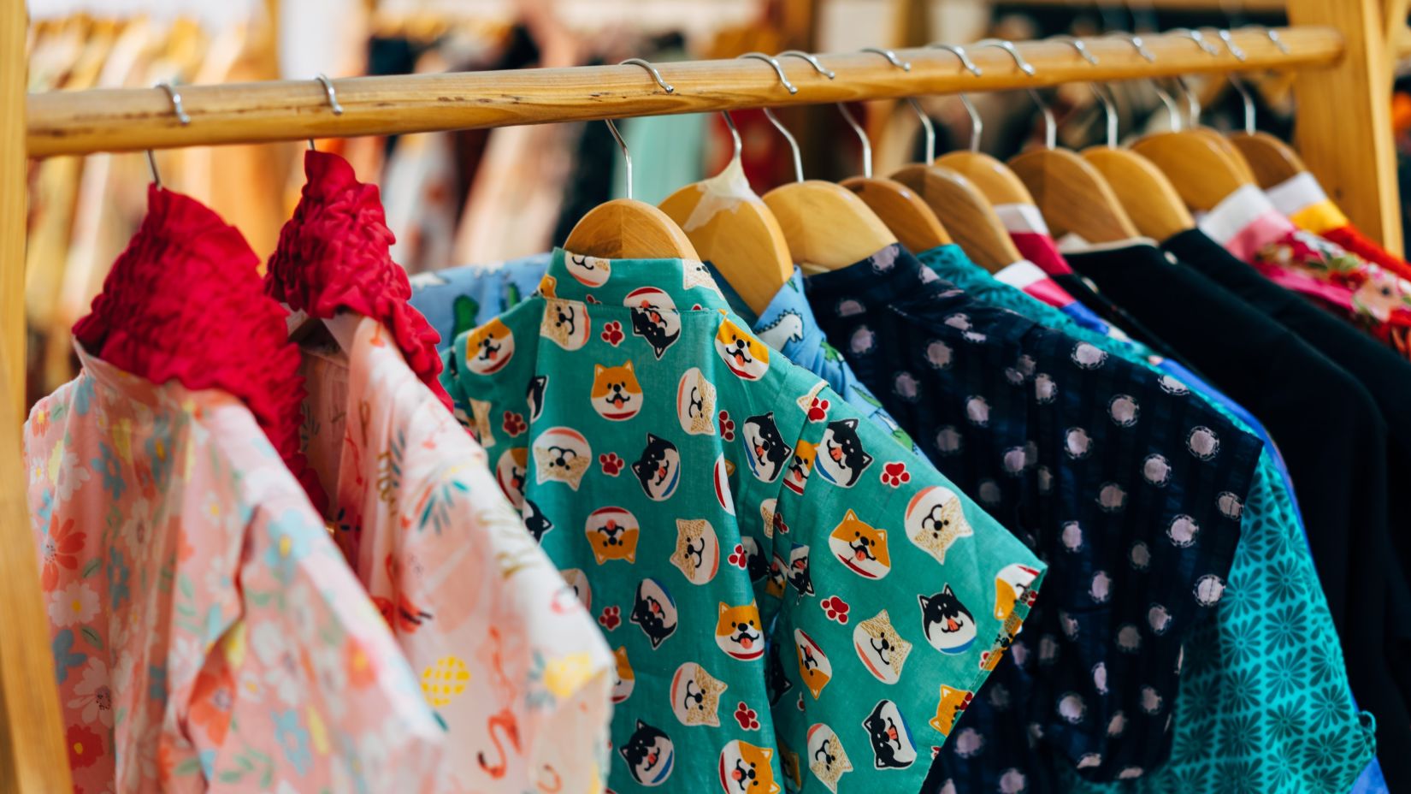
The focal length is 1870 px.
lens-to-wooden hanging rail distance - 133 cm
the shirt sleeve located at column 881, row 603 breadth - 18 cm
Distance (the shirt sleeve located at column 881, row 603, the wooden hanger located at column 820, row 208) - 35 cm
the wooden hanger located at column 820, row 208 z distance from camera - 152 cm
